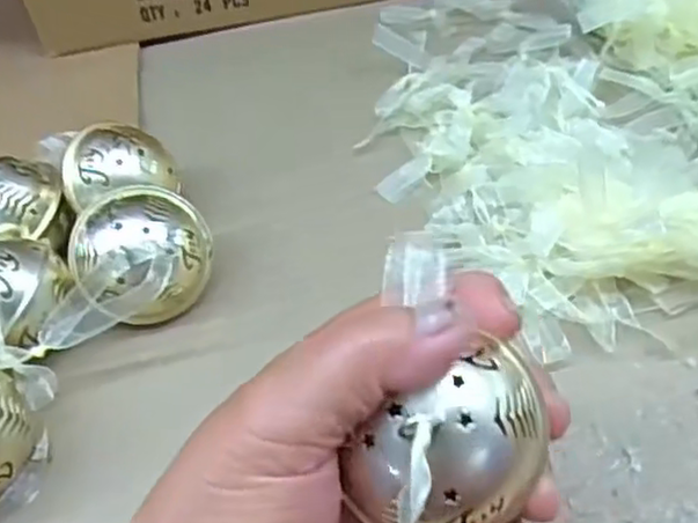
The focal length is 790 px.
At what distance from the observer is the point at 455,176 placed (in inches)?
15.83

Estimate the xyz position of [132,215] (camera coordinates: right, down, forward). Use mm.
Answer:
(-94, -20, 350)

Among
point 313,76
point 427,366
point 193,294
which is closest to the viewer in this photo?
point 427,366

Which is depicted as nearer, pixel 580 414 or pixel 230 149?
pixel 580 414

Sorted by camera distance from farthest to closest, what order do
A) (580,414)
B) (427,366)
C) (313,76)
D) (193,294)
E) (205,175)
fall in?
(313,76)
(205,175)
(193,294)
(580,414)
(427,366)

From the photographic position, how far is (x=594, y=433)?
1.002 feet

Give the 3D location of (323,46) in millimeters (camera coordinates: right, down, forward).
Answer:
(-16, -139, 510)

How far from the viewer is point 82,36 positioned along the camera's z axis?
1.744 ft

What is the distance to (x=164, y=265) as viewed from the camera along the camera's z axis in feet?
1.087

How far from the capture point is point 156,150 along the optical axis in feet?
1.314

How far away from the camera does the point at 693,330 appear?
12.83 inches

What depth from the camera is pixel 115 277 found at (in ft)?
1.136

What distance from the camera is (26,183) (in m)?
0.388

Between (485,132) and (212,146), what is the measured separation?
0.489ft

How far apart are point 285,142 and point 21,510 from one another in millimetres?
222

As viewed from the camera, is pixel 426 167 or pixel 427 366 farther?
pixel 426 167

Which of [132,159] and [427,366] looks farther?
[132,159]

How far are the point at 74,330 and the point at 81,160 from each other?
90 millimetres

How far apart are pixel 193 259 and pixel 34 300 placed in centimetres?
6.9

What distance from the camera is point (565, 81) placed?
403mm

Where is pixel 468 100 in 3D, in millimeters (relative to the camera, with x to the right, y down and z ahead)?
(64, -87, 421)

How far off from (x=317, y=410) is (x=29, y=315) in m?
0.200
